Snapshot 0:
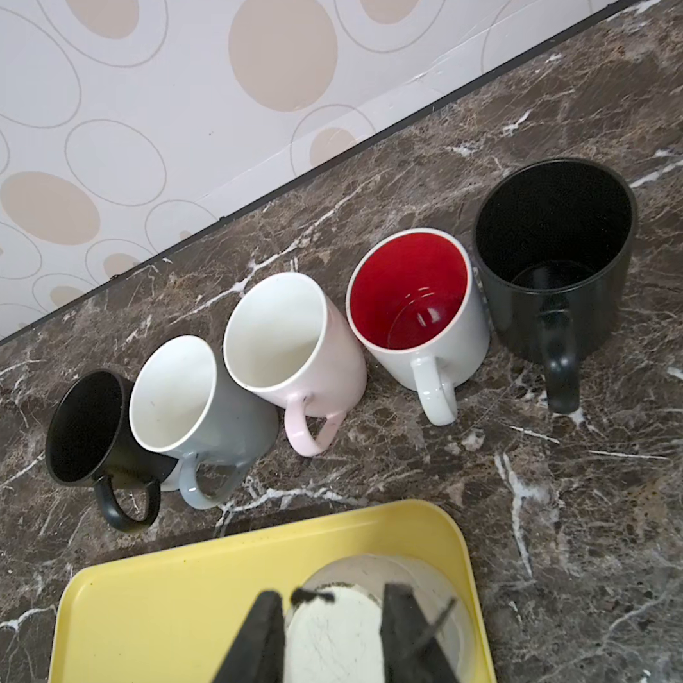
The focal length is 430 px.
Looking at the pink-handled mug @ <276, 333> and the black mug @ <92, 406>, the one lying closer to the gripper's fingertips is the pink-handled mug.
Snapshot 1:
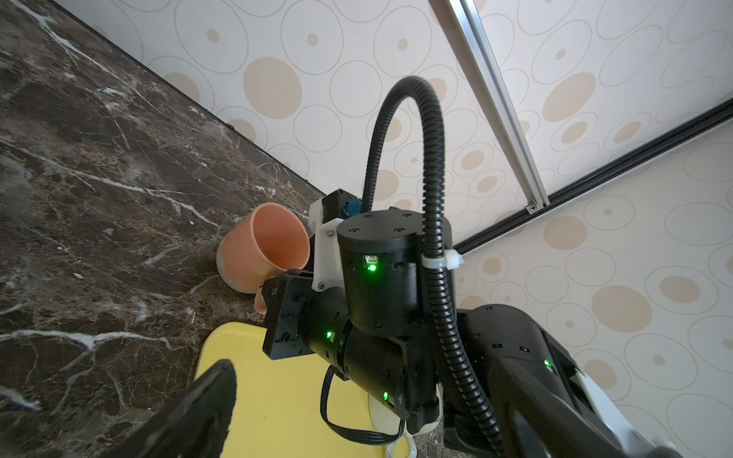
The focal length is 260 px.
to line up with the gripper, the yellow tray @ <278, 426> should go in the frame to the right.
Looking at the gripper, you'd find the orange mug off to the left in this shot.
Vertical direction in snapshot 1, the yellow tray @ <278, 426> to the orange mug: up.
